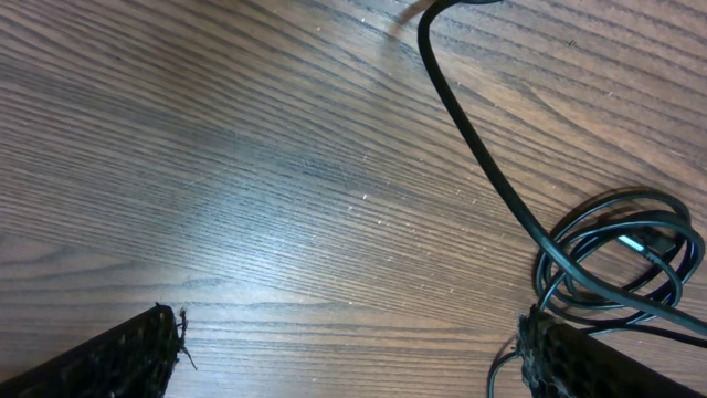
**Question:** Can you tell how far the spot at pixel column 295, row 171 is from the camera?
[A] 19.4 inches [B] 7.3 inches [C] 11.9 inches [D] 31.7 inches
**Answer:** B

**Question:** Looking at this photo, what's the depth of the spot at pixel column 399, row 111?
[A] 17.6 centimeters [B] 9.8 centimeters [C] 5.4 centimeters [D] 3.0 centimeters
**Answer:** A

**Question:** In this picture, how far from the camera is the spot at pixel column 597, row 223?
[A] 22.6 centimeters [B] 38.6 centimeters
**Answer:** A

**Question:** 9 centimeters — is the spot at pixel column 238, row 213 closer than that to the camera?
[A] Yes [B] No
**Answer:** B

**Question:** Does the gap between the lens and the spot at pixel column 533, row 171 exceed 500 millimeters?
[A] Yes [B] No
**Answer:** B

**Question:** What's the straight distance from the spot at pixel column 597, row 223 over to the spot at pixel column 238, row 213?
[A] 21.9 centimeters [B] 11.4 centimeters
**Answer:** A

